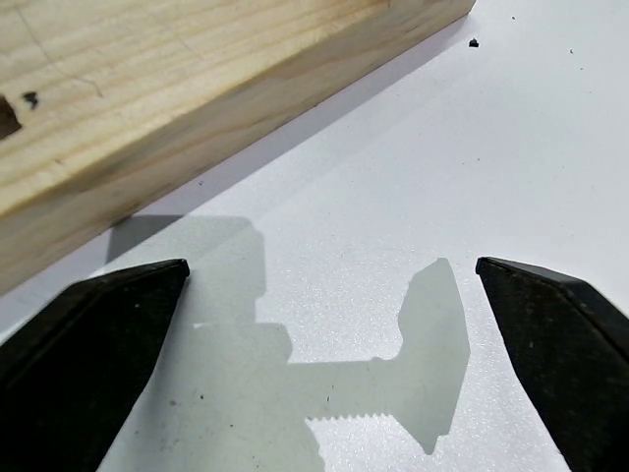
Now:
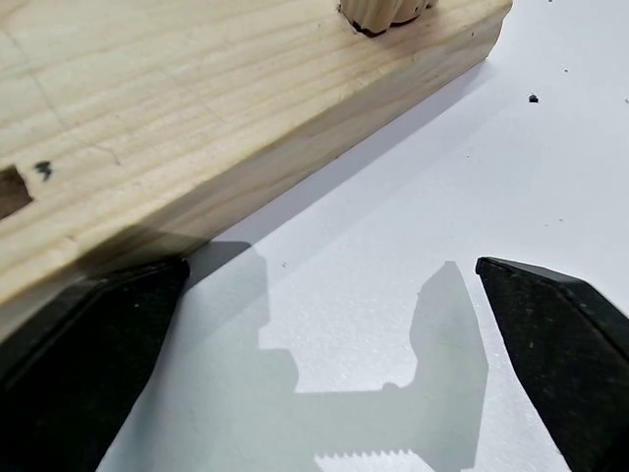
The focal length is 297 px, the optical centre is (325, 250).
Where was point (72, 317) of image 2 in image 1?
on the gripper
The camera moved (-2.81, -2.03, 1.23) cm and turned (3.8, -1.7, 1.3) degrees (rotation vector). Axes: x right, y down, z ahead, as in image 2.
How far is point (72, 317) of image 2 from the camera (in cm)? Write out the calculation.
In image 1: it moves with the camera, so can't triangulate
Depth by eye ≈ 5.6 cm
